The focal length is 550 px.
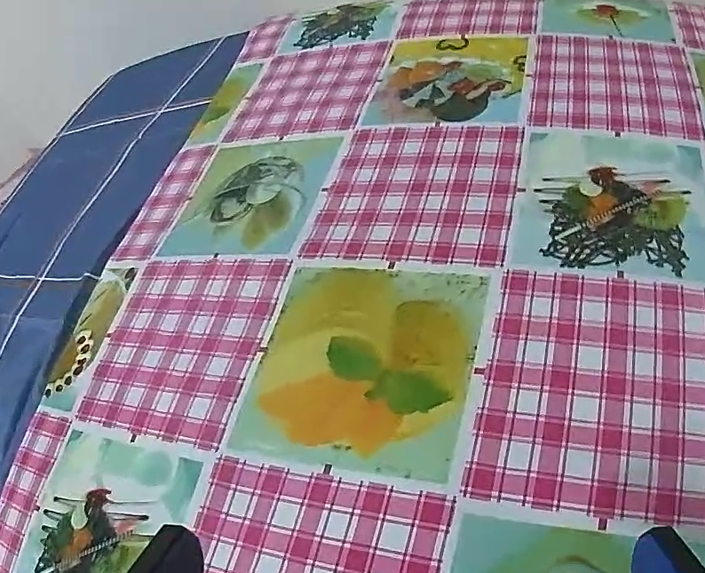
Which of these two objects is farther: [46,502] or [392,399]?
[46,502]

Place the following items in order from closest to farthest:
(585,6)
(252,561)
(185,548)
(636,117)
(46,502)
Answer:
(185,548) < (252,561) < (46,502) < (636,117) < (585,6)

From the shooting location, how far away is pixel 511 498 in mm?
206

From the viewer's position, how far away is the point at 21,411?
33.6 centimetres

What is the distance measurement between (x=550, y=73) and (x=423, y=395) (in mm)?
274

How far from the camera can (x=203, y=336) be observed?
31.9 cm

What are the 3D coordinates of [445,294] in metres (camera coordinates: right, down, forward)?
(0.048, 0.004, 0.283)

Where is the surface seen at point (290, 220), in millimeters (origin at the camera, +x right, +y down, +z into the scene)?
(-41, -44, 358)

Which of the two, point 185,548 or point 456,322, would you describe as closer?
point 185,548

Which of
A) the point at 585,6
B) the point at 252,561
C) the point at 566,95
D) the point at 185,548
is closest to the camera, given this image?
the point at 185,548

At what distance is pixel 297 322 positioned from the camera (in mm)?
302

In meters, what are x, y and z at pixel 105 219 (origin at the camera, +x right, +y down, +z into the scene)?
(-0.218, -0.065, 0.446)

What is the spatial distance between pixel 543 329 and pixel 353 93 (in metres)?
0.265

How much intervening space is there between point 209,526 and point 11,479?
176 millimetres

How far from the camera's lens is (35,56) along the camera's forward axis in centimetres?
71.2

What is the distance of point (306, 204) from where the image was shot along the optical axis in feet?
1.191

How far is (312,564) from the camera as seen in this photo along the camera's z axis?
0.212m

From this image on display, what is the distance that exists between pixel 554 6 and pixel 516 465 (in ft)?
1.347

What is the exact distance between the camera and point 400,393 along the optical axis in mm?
254

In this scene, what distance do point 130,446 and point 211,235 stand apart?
0.509 ft

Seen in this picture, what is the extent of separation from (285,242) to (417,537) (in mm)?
203

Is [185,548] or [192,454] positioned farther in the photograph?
[192,454]

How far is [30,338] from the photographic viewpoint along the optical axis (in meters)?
0.382
